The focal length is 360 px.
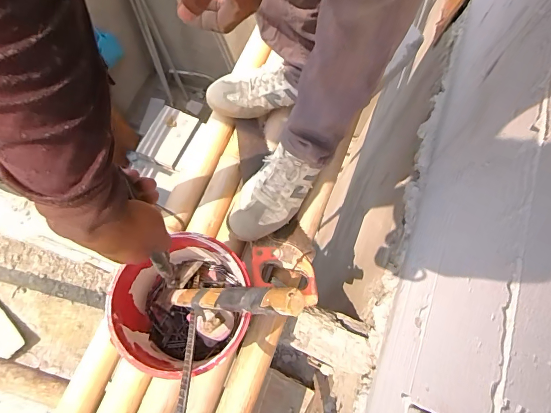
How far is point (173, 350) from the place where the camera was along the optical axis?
0.603 meters

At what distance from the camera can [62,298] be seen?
4.102 ft

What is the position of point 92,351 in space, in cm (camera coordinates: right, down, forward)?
(-31.8, 25.2, 62.7)

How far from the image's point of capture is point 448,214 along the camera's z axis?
61.6 centimetres

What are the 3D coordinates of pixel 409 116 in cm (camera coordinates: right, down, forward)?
(47.0, -31.7, 127.1)

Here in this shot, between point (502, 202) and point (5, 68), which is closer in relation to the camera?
point (5, 68)

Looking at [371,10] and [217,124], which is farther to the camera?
[217,124]

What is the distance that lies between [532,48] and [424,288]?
392mm

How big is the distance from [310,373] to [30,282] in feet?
3.322

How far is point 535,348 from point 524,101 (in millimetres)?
341

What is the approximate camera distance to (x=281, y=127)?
75.5 centimetres

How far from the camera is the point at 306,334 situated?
0.748 m

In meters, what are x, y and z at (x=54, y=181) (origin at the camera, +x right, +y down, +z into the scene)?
(-0.144, -0.017, 0.236)

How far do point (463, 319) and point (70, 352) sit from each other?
1.228 meters

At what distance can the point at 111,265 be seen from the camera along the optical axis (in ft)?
2.597

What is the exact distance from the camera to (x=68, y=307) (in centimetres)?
124.3

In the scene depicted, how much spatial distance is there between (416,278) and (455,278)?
15.7 cm

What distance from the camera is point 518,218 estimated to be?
39.8 centimetres

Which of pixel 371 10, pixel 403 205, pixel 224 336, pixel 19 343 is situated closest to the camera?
pixel 371 10

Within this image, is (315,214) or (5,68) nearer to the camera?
(5,68)

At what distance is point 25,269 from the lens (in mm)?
1277

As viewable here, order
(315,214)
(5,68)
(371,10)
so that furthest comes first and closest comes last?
1. (315,214)
2. (371,10)
3. (5,68)

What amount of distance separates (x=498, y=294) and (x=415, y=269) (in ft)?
0.927
